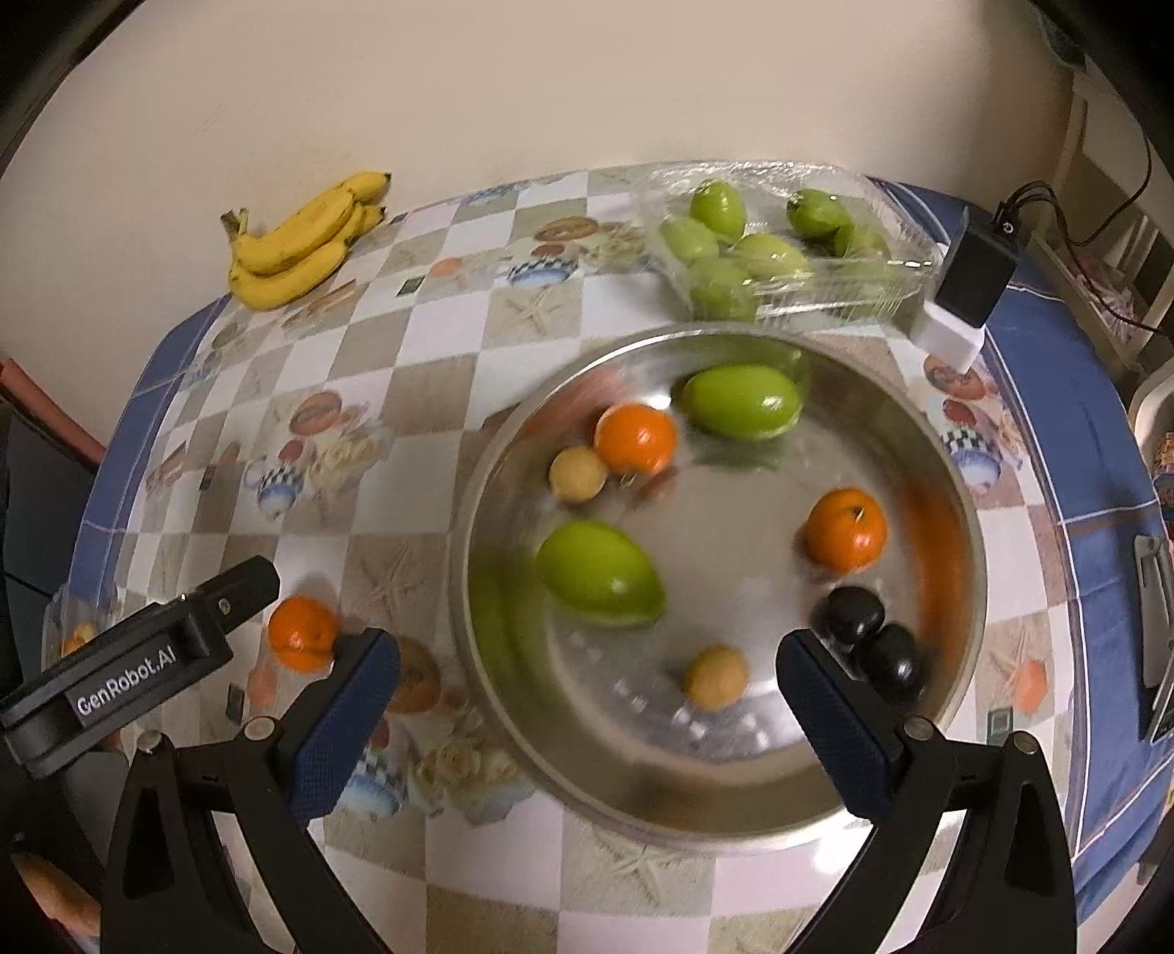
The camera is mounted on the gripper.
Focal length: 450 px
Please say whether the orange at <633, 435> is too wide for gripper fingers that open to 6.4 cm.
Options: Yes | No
No
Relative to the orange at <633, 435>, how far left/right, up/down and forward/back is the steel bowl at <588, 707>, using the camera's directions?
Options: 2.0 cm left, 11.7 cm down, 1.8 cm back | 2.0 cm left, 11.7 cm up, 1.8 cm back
2.0 cm left, 11.7 cm down, 1.8 cm back
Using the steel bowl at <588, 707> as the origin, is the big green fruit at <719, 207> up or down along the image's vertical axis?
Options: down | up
up
